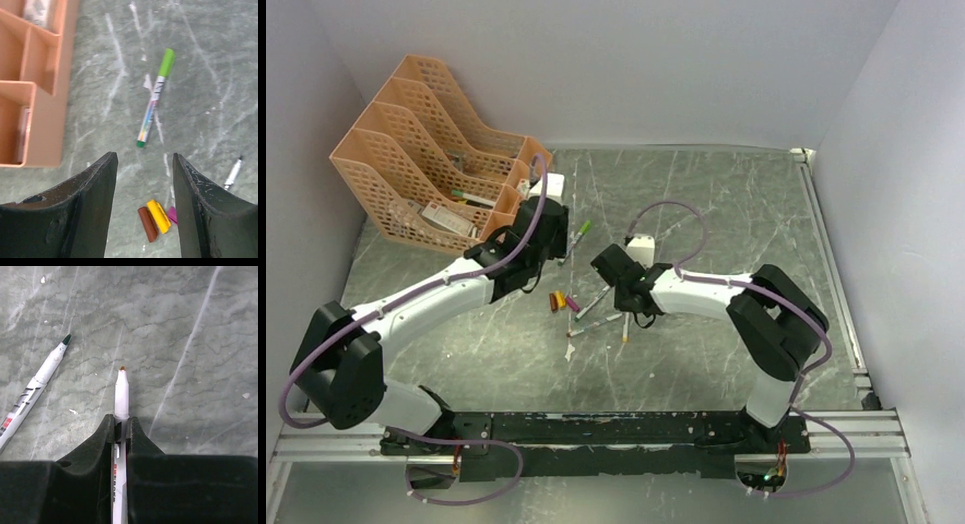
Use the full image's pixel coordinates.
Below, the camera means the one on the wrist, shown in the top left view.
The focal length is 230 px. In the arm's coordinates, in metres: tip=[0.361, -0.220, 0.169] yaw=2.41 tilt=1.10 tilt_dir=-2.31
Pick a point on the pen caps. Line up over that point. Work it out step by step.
Pen caps: at (158, 214)
Going straight down, the gripper lands at: (148, 169)
Gap right in the picture ≈ 0.013 m
Gap up in the picture ≈ -0.055 m
Picture right, in the arm's axes = (cos(yaw), sin(yaw)) = (cos(2.41), sin(2.41)) = (-0.744, 0.668)
Picture up, in the arm's axes = (-sin(yaw), cos(yaw)) = (-0.668, -0.744)
Move = gap right × picture right + gap up × picture up = 0.013 × (-0.744, 0.668) + (-0.055) × (-0.668, -0.744) = (0.027, 0.050) m
New position = tip + move = (0.361, -0.220) + (0.027, 0.050) = (0.388, -0.170) m
Distance to move = √(0.027² + 0.050²) = 0.057 m
Lined up before the move (within 0.02 m)? 0.057 ≥ 0.02, so no
